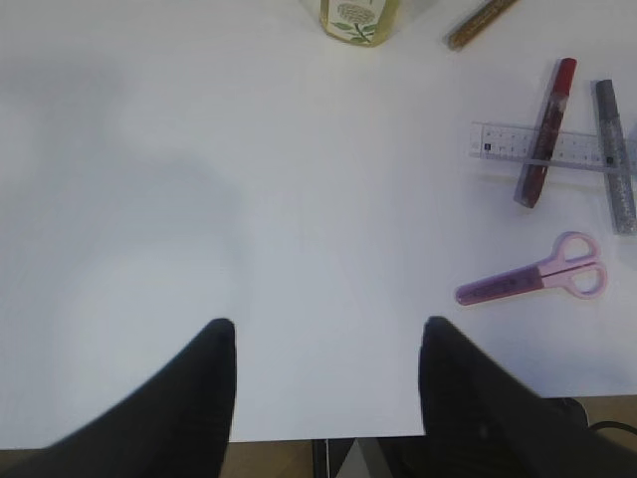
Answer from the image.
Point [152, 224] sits 39.2cm from the camera.
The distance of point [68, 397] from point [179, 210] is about 16.3cm.
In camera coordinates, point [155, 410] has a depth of 7.9cm.
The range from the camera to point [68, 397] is 37.4cm.
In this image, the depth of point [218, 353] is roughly 10.1cm.
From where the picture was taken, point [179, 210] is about 39.5cm away.
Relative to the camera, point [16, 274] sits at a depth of 38.3cm.
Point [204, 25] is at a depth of 41.5cm.
